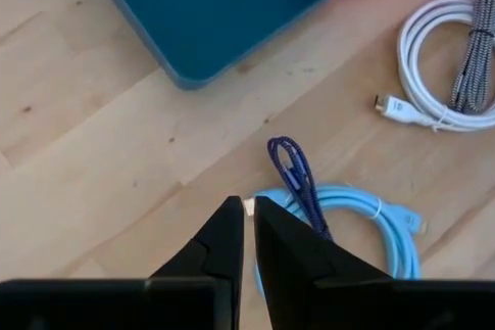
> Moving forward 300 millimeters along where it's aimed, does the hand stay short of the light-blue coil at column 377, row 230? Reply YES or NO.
NO
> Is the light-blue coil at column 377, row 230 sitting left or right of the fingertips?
Looks like right.
